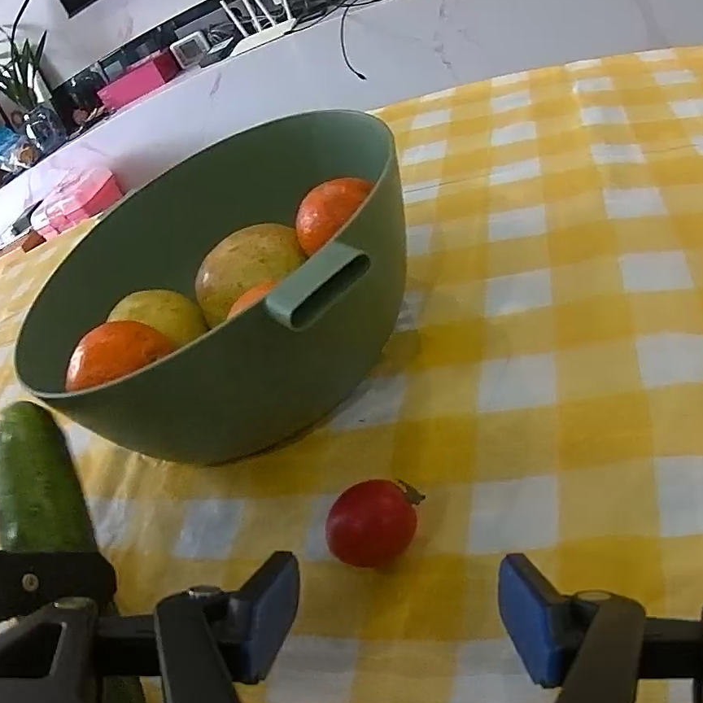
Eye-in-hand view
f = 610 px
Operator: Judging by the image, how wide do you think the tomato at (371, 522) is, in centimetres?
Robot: The width across the tomato at (371, 522) works out to 3.0 cm.
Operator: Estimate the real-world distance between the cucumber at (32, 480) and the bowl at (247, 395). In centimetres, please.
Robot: As the crow flies, the cucumber at (32, 480) to the bowl at (247, 395) is 8.5 cm.
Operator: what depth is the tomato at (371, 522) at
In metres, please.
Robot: The z-distance from the camera to the tomato at (371, 522) is 0.192 m.
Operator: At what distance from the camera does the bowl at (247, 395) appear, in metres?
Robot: The distance from the camera to the bowl at (247, 395) is 0.206 m.
